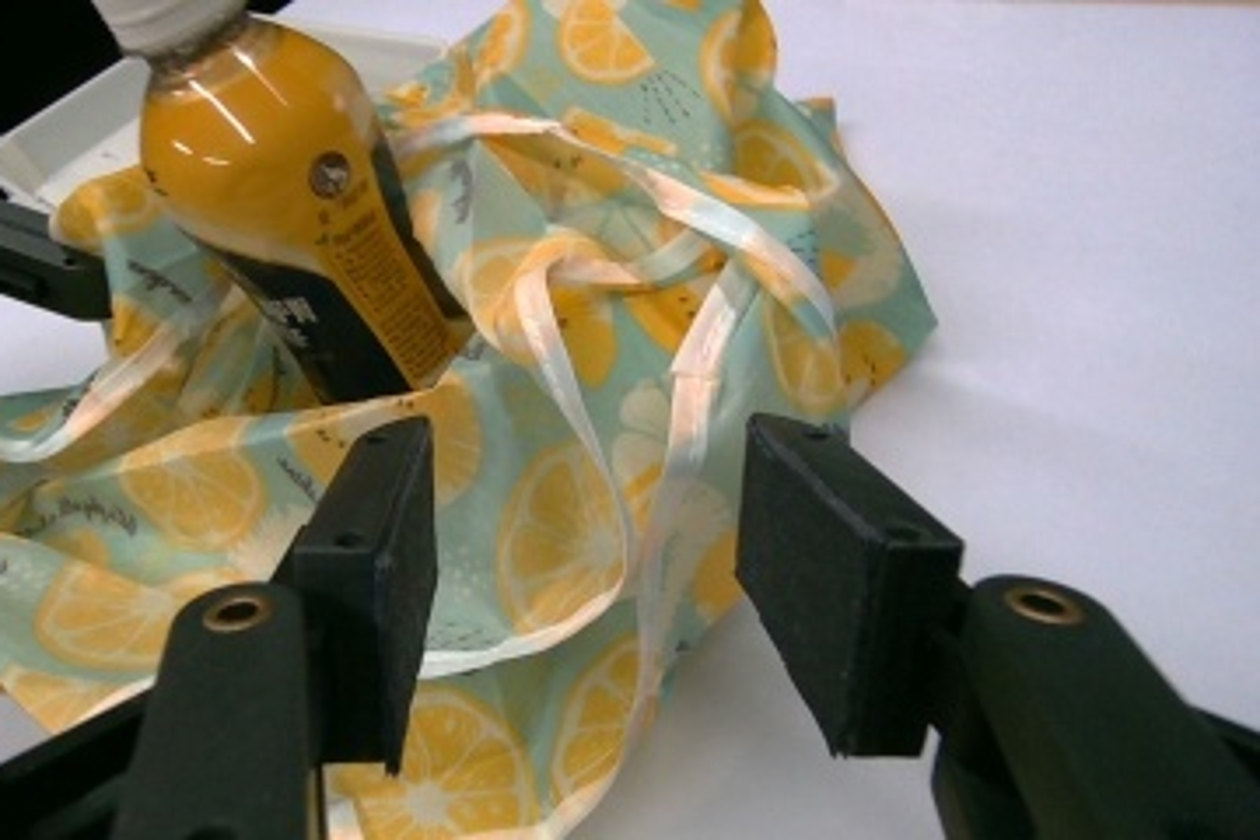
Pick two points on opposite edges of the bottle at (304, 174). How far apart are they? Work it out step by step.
Actual size ≈ 5.6 cm
Endpoints: (180, 227), (386, 141)
Size in the image = √((386 - 180)² + (227 - 141)²) = 223 px
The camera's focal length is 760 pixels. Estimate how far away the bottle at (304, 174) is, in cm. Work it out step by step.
Depth = focal length × actual size / size in the image = 760 × 5.6 / 223 = 19.1 cm
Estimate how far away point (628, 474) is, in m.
0.165
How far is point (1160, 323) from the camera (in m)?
0.220
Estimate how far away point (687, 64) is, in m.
0.197
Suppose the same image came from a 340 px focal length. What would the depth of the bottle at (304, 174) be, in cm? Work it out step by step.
Depth = focal length × actual size / size in the image = 340 × 5.6 / 223 = 8.5 cm
